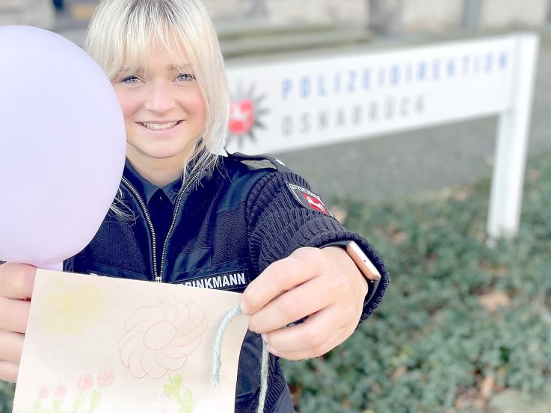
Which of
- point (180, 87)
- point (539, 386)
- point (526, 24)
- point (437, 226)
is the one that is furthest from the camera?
point (526, 24)

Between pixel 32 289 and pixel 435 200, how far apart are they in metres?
3.39

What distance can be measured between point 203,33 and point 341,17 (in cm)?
826

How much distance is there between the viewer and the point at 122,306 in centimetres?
96

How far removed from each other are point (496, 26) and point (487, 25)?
223 millimetres

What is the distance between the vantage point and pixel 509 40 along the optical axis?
3.35 metres

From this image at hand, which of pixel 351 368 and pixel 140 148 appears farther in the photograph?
pixel 351 368

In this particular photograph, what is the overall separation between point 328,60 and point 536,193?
195 cm

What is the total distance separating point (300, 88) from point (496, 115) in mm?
4218

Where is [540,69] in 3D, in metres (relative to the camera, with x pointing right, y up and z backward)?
(3.37, 1.75, -8.49)

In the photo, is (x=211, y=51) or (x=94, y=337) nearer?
(x=94, y=337)

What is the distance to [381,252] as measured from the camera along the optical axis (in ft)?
10.2

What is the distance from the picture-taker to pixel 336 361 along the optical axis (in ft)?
8.10

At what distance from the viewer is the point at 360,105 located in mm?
2944

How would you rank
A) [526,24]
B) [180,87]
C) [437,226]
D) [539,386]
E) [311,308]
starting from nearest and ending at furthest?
[311,308] → [180,87] → [539,386] → [437,226] → [526,24]

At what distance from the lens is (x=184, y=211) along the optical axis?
1215 mm

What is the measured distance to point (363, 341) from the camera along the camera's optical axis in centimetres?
257

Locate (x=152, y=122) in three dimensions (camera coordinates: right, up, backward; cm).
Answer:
(-21, 15, -113)

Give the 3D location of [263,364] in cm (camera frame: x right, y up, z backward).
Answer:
(-2, -25, -103)

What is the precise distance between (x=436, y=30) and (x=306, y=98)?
790 centimetres

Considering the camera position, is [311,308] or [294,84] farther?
[294,84]

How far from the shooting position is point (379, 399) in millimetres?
2329

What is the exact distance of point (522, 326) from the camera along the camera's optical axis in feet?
8.70
